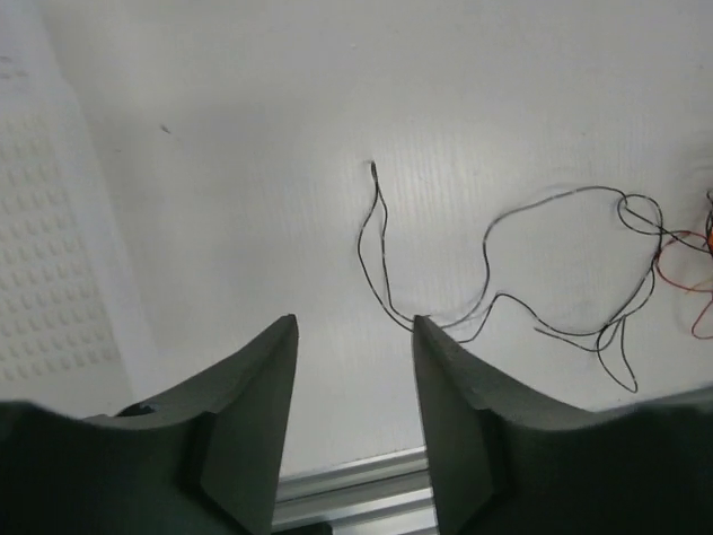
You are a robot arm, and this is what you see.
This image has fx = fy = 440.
The range from the camera to the point at <593, 177> is 33 cm.
Looking through the camera, the point at <186, 49> is about 29 cm away.
In camera coordinates, the point at <153, 310> has a depth of 31 cm.
From the viewpoint of this photo, the point at <501, 510> is 6 cm away.
Relative to the camera, the point at <117, 211> sits at a depth of 30 cm.
